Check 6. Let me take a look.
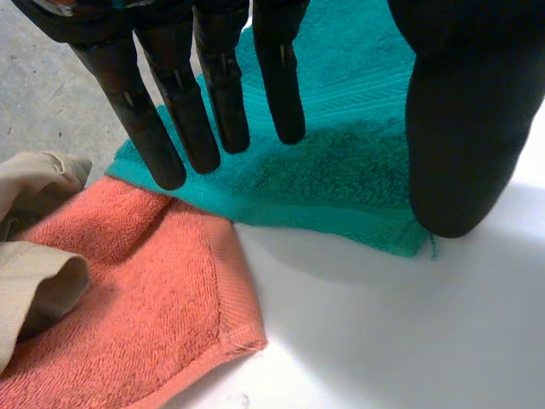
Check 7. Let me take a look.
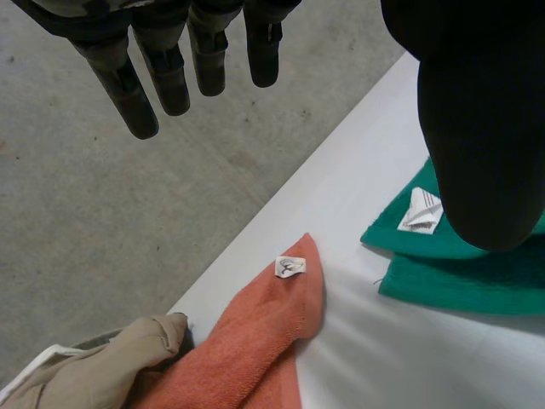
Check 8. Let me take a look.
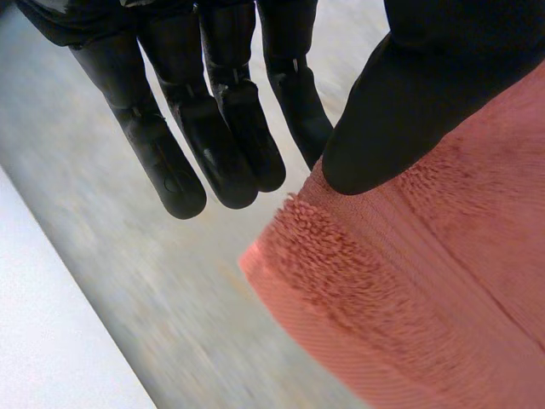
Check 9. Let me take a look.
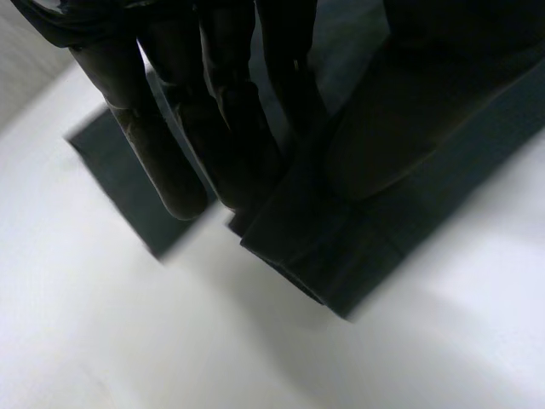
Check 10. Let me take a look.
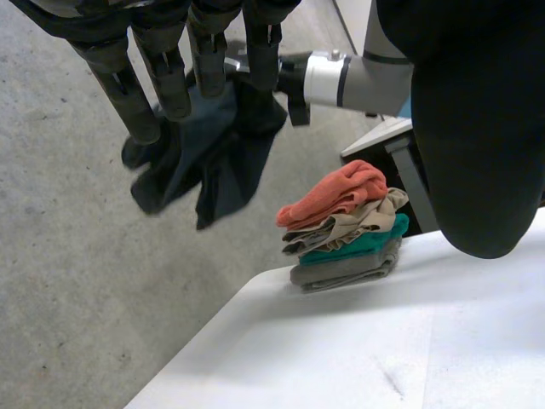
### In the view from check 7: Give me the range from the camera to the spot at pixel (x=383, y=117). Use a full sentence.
The camera sees the spot at pixel (x=383, y=117) at a depth of 0.575 m.

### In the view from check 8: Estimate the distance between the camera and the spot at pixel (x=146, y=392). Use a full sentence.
In camera coordinates, the spot at pixel (x=146, y=392) has a depth of 0.540 m.

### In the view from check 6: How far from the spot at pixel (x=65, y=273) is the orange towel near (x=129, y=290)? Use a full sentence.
The actual distance between the orange towel near (x=129, y=290) and the spot at pixel (x=65, y=273) is close to 0.037 m.

